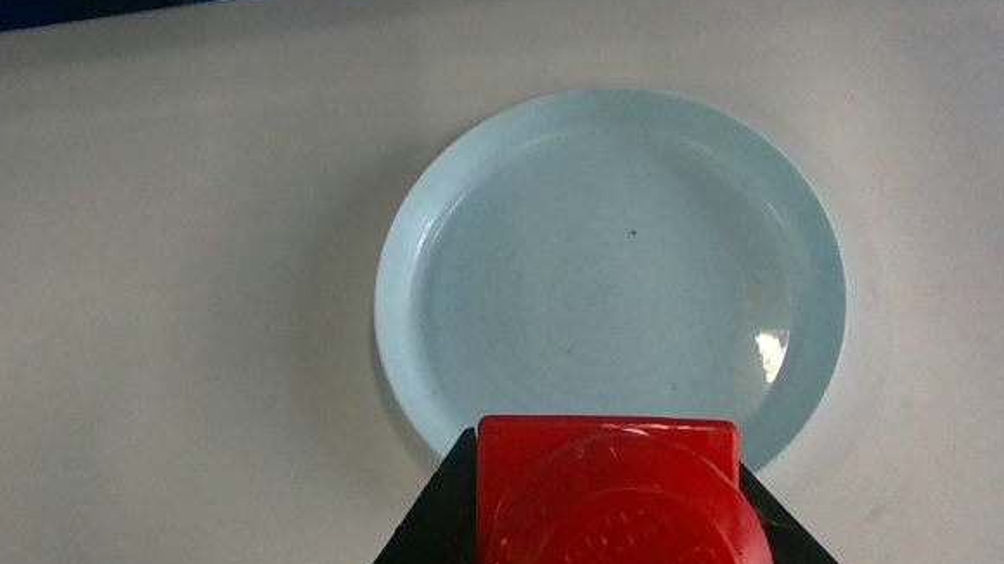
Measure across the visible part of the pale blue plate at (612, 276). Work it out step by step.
True size ~ 18.7 cm
Opposite edges: (377, 267), (846, 285)
Size in pixels = sqrt((846 - 377)**2 + (285 - 267)**2) = 469 px
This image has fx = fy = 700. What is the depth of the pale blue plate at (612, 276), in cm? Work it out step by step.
Distance from the camera = focal length * true size / size in pixels = 700 * 18.7 / 469 = 27.9 cm
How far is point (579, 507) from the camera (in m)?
0.064
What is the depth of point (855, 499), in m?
0.247
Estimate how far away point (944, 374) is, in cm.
26.1
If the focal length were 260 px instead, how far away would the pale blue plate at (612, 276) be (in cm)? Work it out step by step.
Distance from the camera = focal length * true size / size in pixels = 260 * 18.7 / 469 = 10.4 cm
